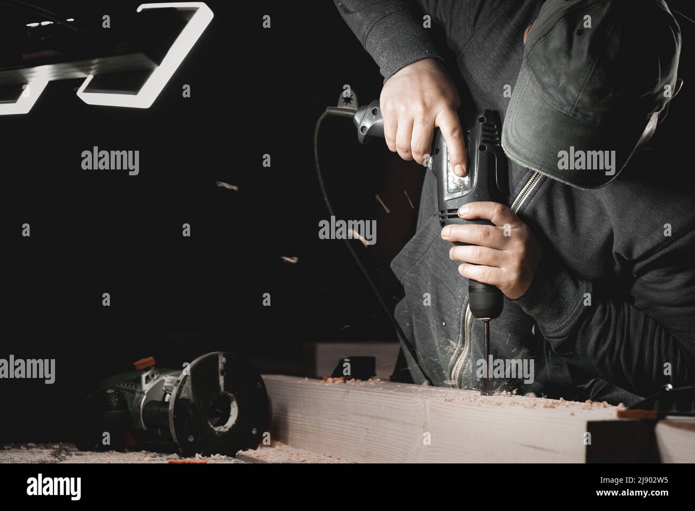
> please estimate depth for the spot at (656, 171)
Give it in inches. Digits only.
38.0
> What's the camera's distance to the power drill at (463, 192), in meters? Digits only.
0.984
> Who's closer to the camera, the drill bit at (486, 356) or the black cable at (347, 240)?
drill bit
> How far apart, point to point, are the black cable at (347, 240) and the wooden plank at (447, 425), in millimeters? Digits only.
462
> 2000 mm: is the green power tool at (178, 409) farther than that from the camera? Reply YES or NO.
NO
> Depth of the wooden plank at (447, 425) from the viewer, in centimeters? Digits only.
88.0
